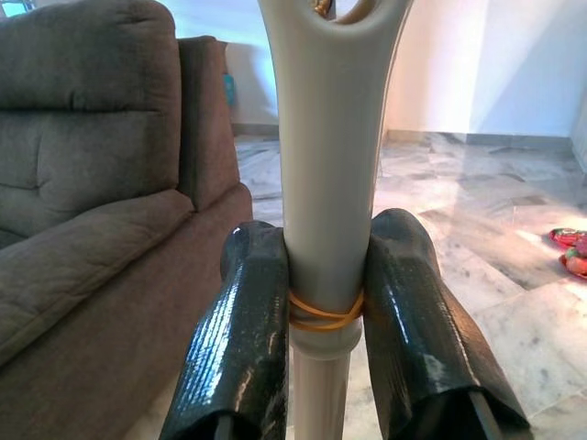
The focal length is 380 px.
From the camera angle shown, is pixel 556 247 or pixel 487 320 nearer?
pixel 487 320

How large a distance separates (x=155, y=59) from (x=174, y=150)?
0.667 ft

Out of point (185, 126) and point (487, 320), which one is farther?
point (487, 320)

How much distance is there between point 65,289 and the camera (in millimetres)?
609

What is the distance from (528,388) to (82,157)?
48.98 inches

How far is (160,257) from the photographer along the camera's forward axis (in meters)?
0.83

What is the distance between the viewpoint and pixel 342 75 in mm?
61

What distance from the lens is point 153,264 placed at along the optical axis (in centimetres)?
81.7

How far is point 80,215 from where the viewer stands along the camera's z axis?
2.727ft

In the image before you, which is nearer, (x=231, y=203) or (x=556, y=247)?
(x=231, y=203)

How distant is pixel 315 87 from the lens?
6.3 centimetres

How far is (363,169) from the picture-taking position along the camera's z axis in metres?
0.07

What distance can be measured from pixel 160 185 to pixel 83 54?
1.069ft

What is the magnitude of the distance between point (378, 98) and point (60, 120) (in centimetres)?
102.4

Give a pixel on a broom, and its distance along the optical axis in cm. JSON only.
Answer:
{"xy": [327, 156], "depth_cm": 6.9}

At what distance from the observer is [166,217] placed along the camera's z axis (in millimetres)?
846

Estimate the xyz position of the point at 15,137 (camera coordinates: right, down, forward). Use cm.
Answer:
(-71.8, -20.1, 95.7)

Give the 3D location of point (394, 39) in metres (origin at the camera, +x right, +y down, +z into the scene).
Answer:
(0.016, -0.030, 0.063)
